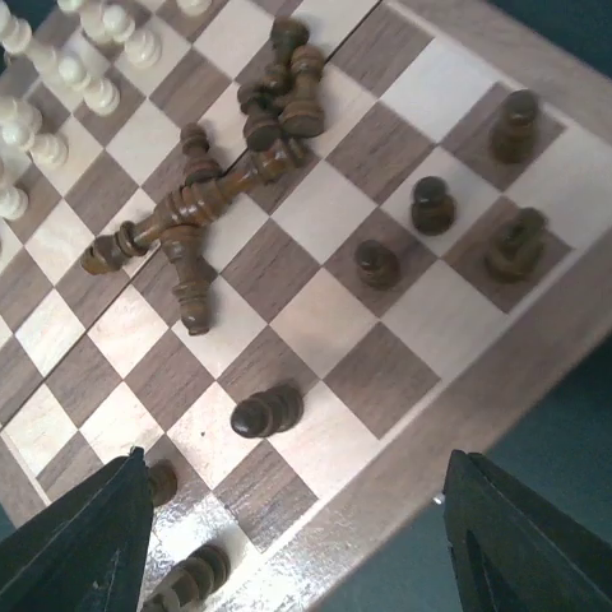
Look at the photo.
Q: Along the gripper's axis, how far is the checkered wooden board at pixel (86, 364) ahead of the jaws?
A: 111 mm
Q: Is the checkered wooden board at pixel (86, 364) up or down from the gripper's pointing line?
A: Down
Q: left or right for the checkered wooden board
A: Left
